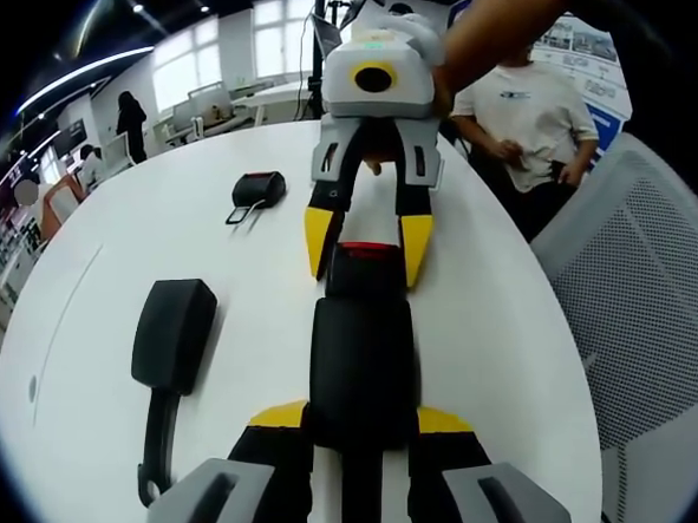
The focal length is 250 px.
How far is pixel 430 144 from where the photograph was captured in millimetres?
164

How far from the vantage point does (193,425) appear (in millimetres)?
101

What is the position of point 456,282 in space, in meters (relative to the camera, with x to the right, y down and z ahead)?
(0.083, 0.015, 0.182)

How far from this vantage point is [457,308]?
0.164 metres

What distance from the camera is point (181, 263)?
0.649 feet

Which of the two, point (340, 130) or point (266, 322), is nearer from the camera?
point (266, 322)

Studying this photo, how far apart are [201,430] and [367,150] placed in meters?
0.239

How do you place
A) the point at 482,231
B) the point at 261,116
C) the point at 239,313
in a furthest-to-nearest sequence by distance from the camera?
the point at 261,116 → the point at 482,231 → the point at 239,313

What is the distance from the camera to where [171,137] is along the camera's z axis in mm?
2427

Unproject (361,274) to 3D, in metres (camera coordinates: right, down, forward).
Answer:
(0.008, 0.008, 0.152)

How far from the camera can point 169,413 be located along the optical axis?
10.3 centimetres

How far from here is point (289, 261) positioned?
19.7cm

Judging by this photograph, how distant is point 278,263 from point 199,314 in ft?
0.250

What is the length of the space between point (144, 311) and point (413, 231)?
18.9cm

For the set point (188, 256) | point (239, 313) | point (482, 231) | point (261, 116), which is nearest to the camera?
point (239, 313)

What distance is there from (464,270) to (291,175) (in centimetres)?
24.5

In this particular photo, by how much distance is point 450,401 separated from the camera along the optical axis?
4.60 inches

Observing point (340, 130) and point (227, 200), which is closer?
point (340, 130)

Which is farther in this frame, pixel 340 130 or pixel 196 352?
pixel 340 130

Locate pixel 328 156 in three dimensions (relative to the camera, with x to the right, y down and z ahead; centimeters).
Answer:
(-1.6, -8.1, 18.1)

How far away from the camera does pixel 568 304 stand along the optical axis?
0.173 m

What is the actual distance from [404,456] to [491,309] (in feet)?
0.397

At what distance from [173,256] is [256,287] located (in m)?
0.113
